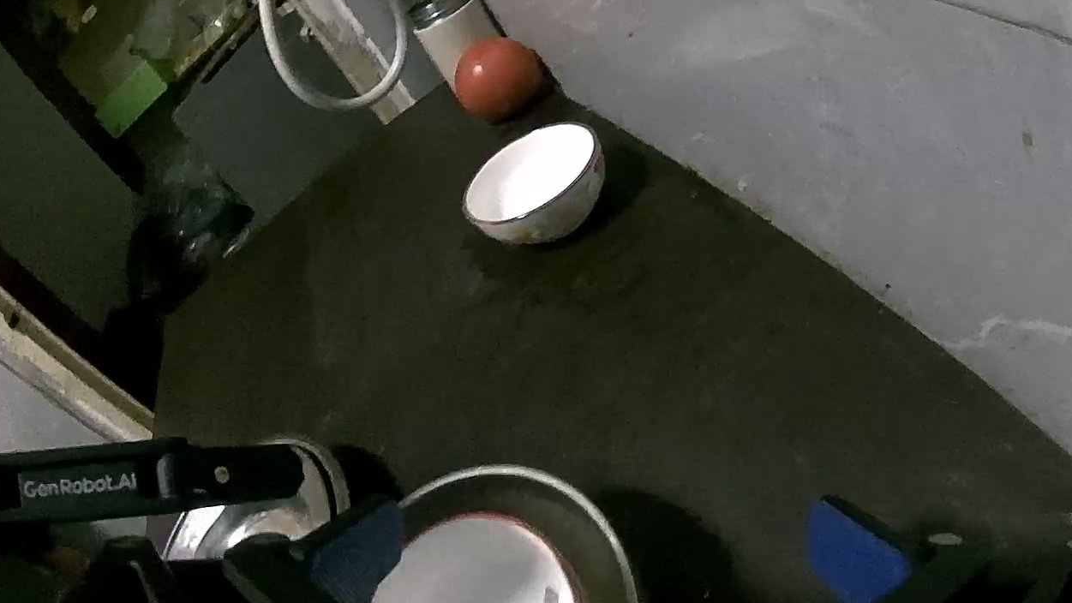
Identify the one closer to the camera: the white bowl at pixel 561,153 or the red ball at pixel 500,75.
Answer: That would be the white bowl.
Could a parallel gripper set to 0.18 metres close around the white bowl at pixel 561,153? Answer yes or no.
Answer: yes
